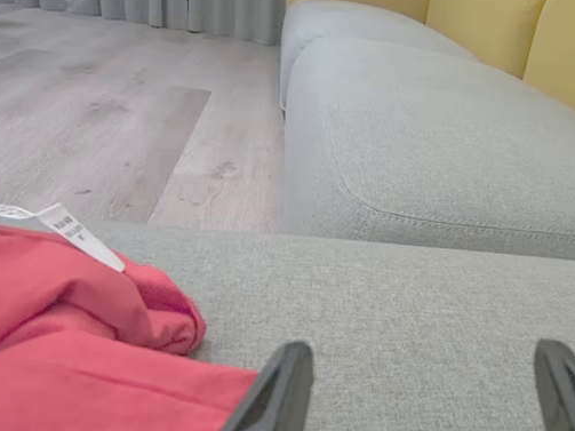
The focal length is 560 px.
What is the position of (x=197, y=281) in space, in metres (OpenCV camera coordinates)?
(-0.043, 0.033, 0.286)

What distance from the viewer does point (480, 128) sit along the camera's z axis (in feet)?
2.33

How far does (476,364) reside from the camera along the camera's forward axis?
0.736ft

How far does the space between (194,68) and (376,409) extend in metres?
2.58

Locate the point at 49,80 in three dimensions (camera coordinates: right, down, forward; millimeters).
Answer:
(-758, -427, 2150)

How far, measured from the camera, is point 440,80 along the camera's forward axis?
1.00 metres

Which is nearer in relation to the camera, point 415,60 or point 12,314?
point 12,314

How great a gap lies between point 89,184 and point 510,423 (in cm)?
130.2

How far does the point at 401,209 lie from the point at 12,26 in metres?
2.86

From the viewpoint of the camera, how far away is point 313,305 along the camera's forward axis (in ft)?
0.88

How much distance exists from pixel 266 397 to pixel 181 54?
9.763 ft

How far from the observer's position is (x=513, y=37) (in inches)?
62.69

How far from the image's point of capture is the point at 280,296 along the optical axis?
275mm

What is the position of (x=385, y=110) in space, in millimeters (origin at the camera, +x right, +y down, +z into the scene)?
(132, -140, 772)

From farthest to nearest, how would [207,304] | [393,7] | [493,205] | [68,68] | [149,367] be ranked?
[393,7] > [68,68] > [493,205] > [207,304] > [149,367]

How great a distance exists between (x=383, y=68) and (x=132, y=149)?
0.81 meters

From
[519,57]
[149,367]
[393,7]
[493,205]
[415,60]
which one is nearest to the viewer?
[149,367]

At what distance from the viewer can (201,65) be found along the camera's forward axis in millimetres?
2716

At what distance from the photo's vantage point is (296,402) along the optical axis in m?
0.09

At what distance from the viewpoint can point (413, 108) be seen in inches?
30.91

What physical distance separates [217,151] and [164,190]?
325 millimetres

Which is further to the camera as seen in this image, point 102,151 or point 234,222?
point 102,151

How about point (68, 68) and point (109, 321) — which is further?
point (68, 68)
